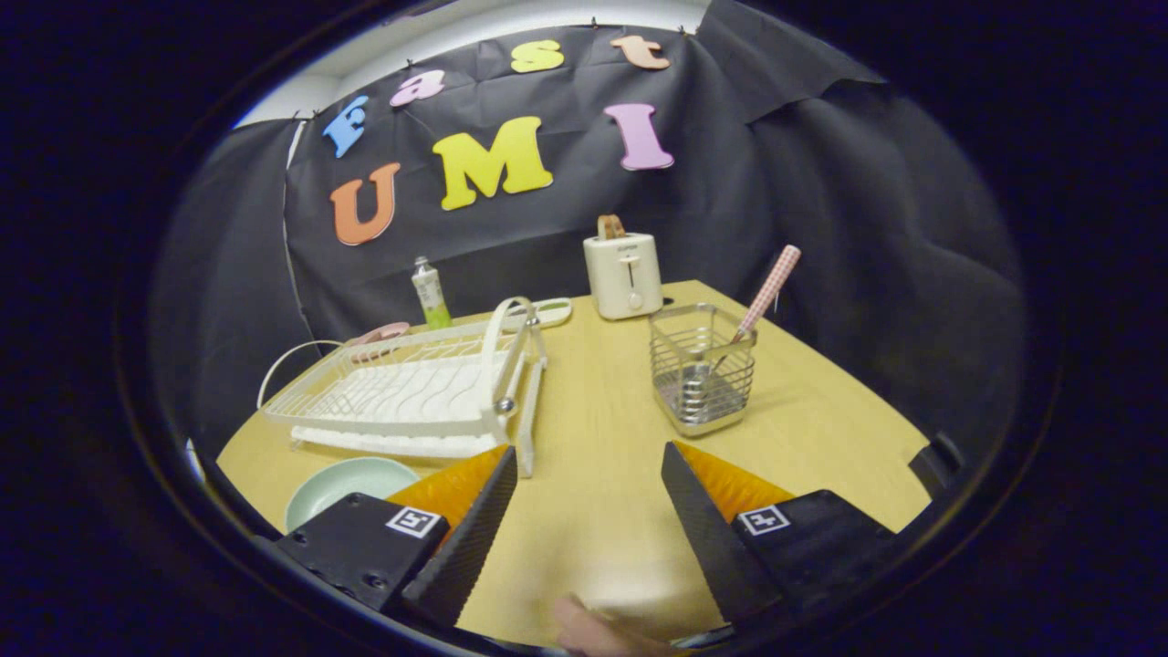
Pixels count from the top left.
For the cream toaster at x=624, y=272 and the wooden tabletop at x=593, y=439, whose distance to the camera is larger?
The cream toaster is further away.
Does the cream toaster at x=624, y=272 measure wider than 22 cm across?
no
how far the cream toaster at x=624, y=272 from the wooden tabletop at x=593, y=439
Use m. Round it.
Somewhere around 0.35 m.
